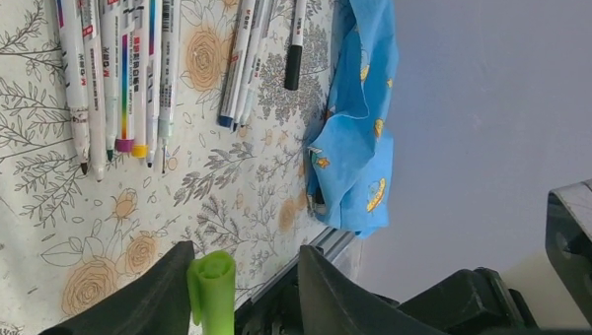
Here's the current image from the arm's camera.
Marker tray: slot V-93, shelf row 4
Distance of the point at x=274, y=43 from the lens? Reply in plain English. The point at x=274, y=43 is at a depth of 387 millimetres.
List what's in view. Pens and markers, blue patterned cloth, floral table covering, green object, black gripper
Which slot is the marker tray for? The marker tray goes in slot V-93.
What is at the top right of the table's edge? It is a crumpled blue cloth with a yellow pattern.
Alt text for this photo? Robot gripper above a floral tabletop with pens
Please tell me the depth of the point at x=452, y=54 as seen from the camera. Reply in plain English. The camera sees the point at x=452, y=54 at a depth of 629 millimetres.
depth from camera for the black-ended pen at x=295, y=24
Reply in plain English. Relative to the camera, the black-ended pen at x=295, y=24 sits at a depth of 405 millimetres.
